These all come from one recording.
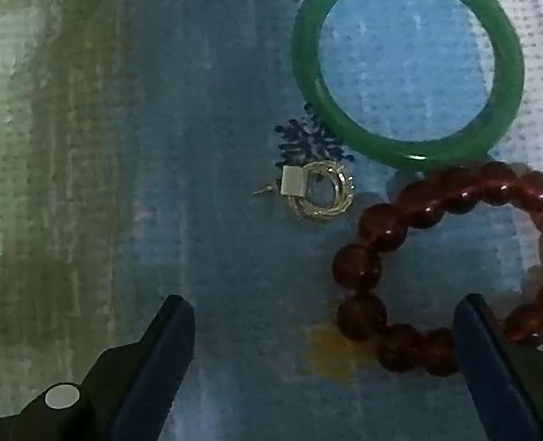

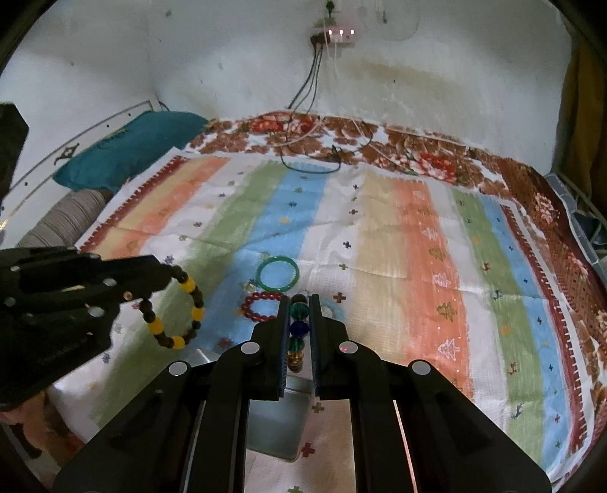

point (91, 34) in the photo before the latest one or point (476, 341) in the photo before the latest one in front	point (476, 341) in the photo before the latest one
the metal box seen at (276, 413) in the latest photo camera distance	22.6 centimetres
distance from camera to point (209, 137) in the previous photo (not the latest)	13.7 centimetres
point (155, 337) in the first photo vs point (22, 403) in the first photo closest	point (155, 337) in the first photo
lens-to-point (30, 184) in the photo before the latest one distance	13.2 centimetres
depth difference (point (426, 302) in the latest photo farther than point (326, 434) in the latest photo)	13.6 centimetres
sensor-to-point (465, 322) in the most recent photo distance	31.4 centimetres
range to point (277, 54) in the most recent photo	72.1 centimetres
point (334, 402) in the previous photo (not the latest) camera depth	12.5 centimetres
